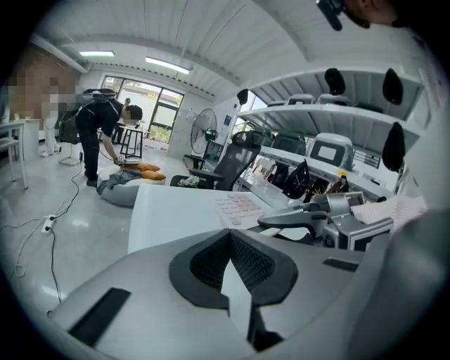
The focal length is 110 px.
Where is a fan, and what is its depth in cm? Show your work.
Location: (204, 131)
Endpoints: (191, 131), (216, 131)
Apparent size = 216 − 191 = 25 px
Real size ≈ 39.2 cm
Depth = focal length × real size / apparent size = 110 × 39.2 / 25 = 172.5 cm
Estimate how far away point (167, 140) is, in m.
3.94
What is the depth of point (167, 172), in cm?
226.6
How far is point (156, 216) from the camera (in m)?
0.26
